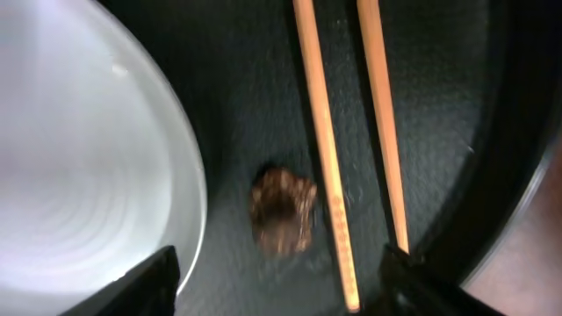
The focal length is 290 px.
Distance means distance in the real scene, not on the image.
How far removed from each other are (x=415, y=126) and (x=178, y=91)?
0.109 meters

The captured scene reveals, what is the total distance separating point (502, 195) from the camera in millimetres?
141

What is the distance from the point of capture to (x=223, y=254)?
0.154 metres

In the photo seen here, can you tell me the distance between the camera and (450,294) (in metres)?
0.062

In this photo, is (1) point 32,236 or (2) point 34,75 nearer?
(2) point 34,75

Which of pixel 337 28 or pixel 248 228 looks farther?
pixel 248 228

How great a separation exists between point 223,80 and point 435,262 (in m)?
0.143

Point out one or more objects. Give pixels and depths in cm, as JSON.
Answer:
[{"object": "dark scrap", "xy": [283, 212], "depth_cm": 14.0}]

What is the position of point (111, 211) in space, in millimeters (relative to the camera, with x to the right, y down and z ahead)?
(-85, 26, 141)

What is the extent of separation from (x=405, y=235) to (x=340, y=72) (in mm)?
90

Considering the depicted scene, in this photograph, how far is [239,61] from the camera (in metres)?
0.122

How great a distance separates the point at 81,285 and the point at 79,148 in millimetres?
80

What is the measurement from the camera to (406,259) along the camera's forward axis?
79mm

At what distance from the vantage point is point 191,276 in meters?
0.158

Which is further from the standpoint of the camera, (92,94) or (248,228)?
(248,228)

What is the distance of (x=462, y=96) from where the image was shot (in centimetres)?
12.8

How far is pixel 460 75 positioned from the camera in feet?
0.411

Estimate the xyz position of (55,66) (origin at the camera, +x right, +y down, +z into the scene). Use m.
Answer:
(-0.095, -0.039, 0.118)
